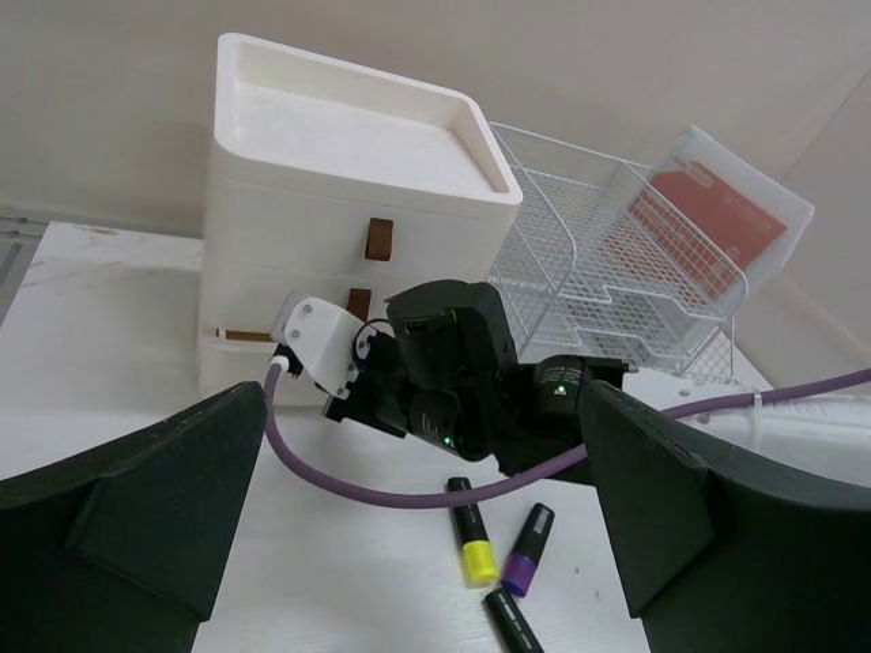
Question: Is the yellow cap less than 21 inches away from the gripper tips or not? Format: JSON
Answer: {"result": true}

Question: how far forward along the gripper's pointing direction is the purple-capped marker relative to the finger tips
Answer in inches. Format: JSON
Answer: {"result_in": 2.3}

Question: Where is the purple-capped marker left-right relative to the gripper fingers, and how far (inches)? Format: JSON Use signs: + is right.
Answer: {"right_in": 3.2}

